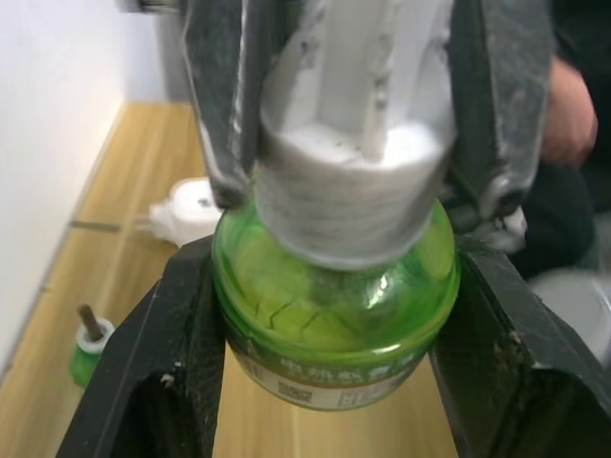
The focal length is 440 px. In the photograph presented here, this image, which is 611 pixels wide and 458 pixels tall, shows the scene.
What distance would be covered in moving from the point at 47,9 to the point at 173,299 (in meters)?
0.398

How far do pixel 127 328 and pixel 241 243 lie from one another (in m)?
0.020

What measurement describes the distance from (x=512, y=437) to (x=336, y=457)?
0.779ft

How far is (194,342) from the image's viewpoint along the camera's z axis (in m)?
0.062

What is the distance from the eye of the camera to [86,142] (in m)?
0.440

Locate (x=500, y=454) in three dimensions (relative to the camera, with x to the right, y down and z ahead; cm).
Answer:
(2.8, 3.3, 6.7)

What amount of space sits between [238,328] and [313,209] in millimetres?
26

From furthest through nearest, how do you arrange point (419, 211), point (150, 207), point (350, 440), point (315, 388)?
point (150, 207) > point (350, 440) > point (315, 388) > point (419, 211)

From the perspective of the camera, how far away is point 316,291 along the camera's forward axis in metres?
0.062

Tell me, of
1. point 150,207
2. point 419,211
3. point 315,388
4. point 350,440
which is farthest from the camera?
point 150,207

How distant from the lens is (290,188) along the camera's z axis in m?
0.053

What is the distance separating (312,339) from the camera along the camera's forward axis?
0.063 m

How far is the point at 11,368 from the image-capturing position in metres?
0.307

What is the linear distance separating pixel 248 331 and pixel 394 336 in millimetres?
21

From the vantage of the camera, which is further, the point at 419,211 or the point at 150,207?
the point at 150,207

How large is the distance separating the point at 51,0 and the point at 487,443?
442 mm

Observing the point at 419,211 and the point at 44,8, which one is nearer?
the point at 419,211

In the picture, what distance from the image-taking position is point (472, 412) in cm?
7.1

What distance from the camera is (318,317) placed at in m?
0.062

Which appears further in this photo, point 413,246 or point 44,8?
point 44,8

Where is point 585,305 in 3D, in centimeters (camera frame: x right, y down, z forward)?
(21.4, 5.9, 34.9)

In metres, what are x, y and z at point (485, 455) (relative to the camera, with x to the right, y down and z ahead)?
(0.027, 0.034, 0.068)

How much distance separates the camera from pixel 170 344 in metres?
0.060
